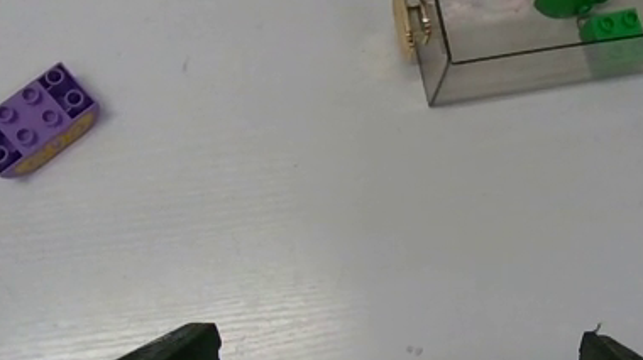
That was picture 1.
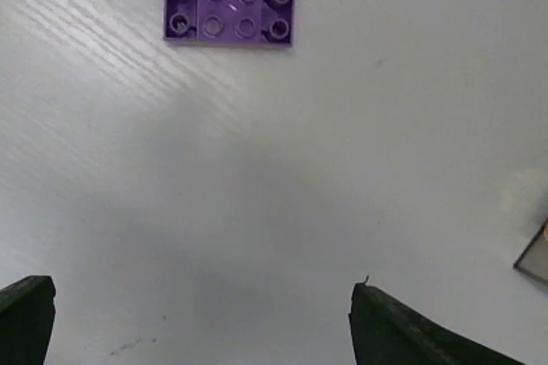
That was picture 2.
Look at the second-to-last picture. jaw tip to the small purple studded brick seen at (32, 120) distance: 29.8 cm.
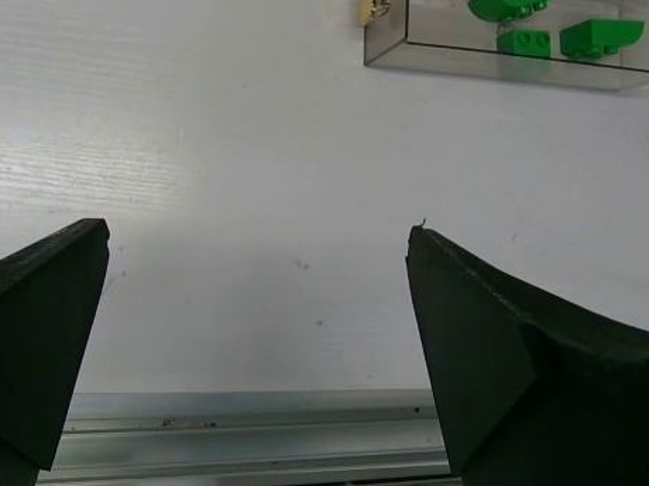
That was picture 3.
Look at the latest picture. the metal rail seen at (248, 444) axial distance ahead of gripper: 1.0 cm.
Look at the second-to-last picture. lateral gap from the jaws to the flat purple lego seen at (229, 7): 0.9 cm right.
